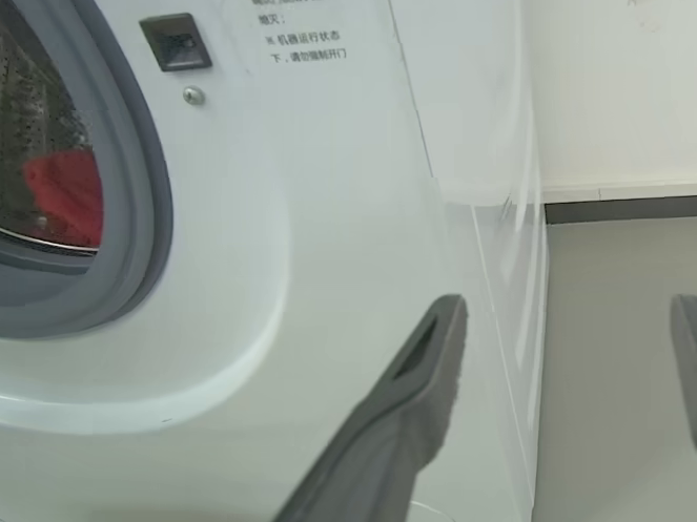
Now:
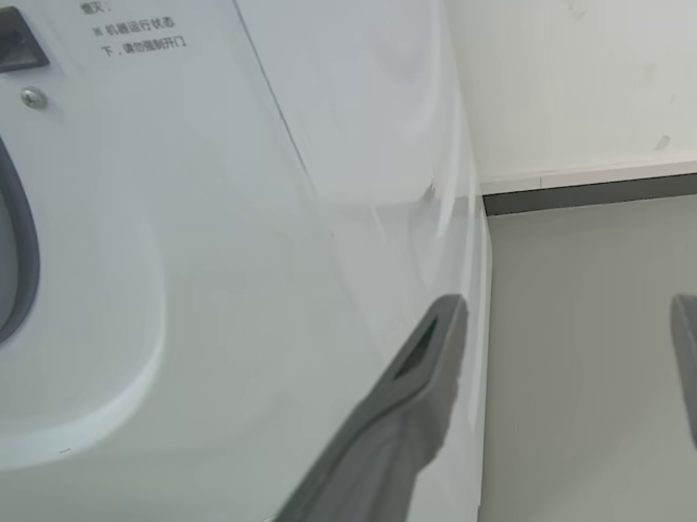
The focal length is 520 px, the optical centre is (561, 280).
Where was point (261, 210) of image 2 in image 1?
[387, 208]
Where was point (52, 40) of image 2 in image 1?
[218, 44]
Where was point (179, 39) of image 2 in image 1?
[341, 51]
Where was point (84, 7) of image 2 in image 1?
[261, 18]
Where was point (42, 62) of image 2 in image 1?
[206, 64]
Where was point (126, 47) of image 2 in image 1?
[293, 56]
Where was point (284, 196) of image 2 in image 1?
[410, 197]
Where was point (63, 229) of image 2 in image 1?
[199, 215]
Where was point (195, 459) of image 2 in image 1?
[284, 436]
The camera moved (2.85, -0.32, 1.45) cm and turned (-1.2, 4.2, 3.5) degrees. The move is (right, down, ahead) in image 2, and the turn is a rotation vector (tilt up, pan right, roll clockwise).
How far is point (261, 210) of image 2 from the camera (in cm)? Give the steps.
Same point in image 1: (387, 208)
Lens distortion: small
With the camera's turn undone = (387, 208) rotated by (1.2, -4.2, -3.5) degrees = (338, 207)
Shift in x = 338 − 261 = 77 px
Pixels from centre = 338 − 561 = -223 px
Depth = (focal length × move right − pixels from centre × move ahead) / shift = (520 × 2.85 − (-223) × 1.45) / 77 = (1482 − (-323.35)) / 77 = 1805.35 / 77 = 23.4 cm
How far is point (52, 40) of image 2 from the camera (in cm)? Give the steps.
Same point in image 1: (218, 44)
Lens distortion: too large to triangulate
Depth ≈ 18.9 cm
